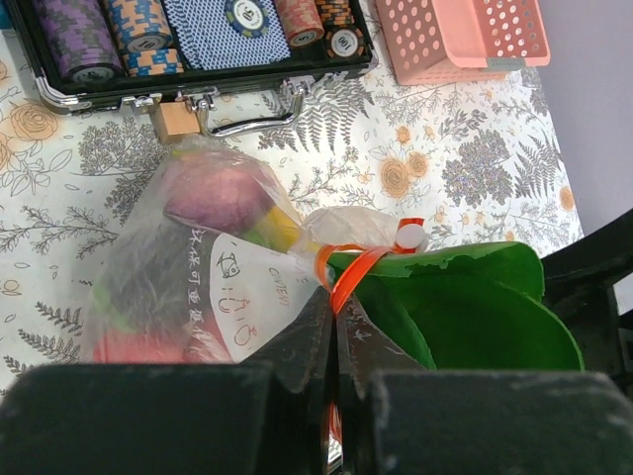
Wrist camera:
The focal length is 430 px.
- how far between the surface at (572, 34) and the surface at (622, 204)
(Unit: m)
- That's roughly 0.279 m.
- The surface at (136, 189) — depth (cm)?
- That's 33.7 cm.
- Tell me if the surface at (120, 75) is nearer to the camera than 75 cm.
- Yes.
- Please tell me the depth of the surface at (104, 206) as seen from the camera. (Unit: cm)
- 32.4 cm, roughly.
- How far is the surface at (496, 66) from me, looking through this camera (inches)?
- I'd say 18.4 in.
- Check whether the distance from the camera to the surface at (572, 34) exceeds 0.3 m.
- Yes.
